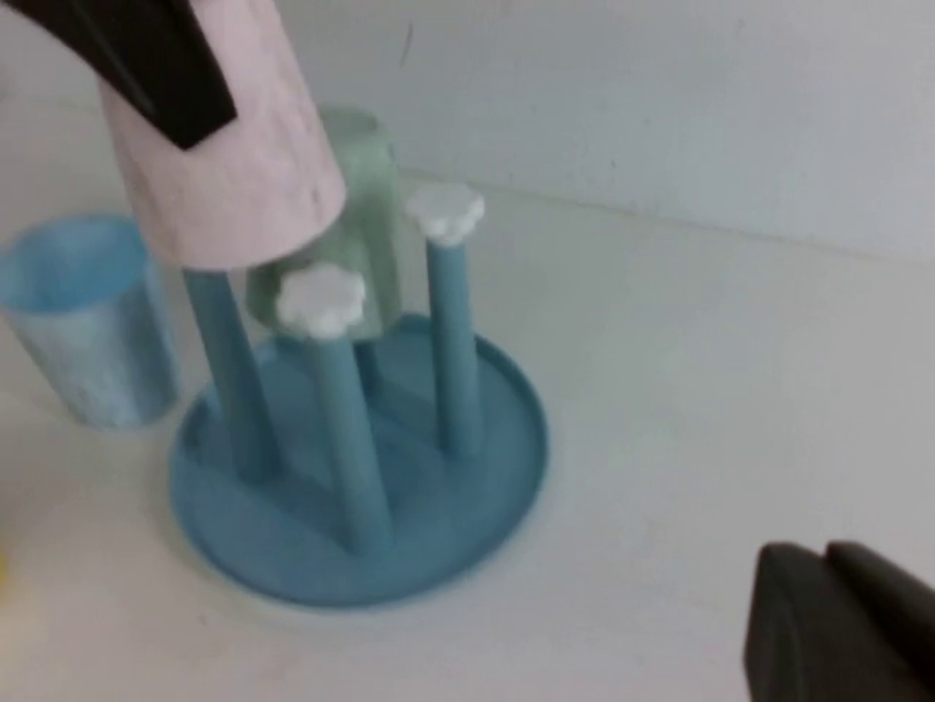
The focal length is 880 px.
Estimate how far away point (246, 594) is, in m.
0.398
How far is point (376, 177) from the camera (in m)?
0.381
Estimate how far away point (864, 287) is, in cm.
52.8
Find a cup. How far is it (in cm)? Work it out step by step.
Pixel: (105, 366)
Edges: (62, 218), (109, 426)
Apparent size = sqrt((109 - 62)^2 + (426 - 218)^2) = 213 px
Actual size: about 10.9 cm
Depth = focal length * actual size / apparent size = 880 * 10.9 / 213 = 45.0 cm
